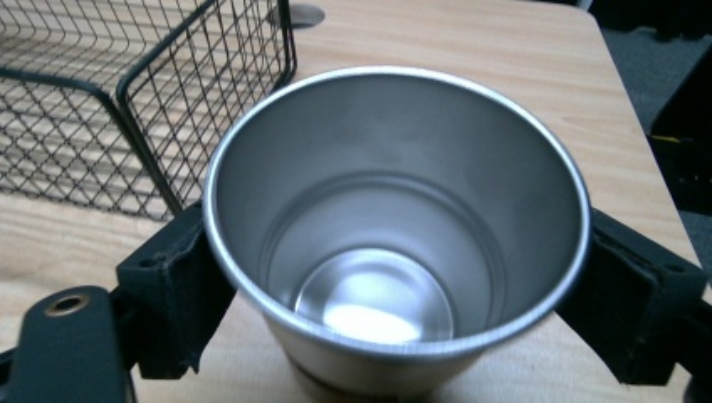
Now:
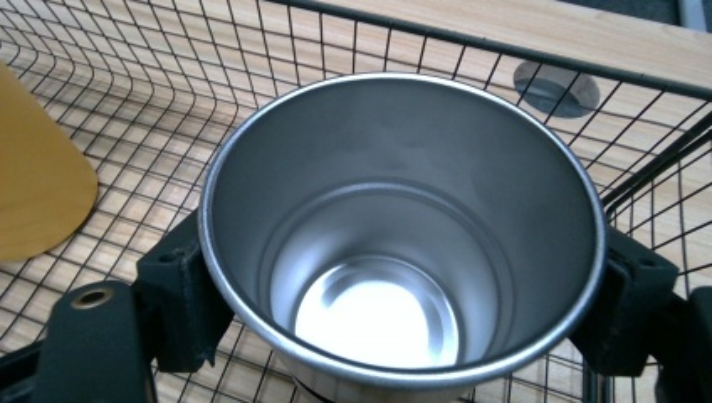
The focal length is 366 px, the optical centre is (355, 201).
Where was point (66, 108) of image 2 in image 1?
out of view
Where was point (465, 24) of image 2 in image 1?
out of view
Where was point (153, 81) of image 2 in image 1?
out of view
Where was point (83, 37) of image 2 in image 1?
out of view
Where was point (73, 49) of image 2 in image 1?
out of view
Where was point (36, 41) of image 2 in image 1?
out of view
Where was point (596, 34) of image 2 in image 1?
out of view
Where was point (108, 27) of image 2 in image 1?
out of view
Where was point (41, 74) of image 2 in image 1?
out of view
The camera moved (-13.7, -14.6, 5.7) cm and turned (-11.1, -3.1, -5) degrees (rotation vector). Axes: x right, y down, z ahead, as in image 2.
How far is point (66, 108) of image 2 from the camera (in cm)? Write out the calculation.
In image 1: out of view, so can't triangulate
Depth by eye: about 20.0 cm
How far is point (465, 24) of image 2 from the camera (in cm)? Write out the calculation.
In image 1: out of view, so can't triangulate
Depth by eye: about 24.1 cm
